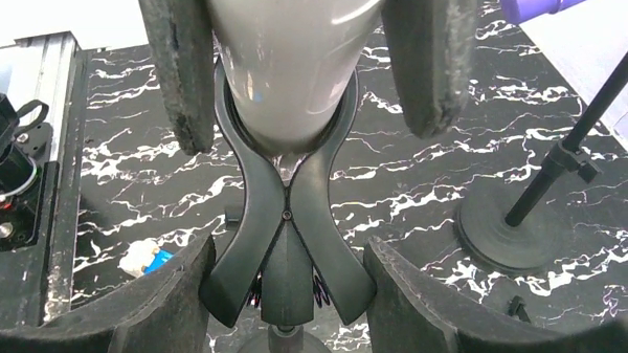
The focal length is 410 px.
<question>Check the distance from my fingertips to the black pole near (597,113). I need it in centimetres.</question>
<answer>approx. 30.2 centimetres</answer>
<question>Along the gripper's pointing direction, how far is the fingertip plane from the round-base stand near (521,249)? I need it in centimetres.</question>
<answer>approx. 15.6 centimetres</answer>
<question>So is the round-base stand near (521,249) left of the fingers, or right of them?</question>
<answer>right</answer>
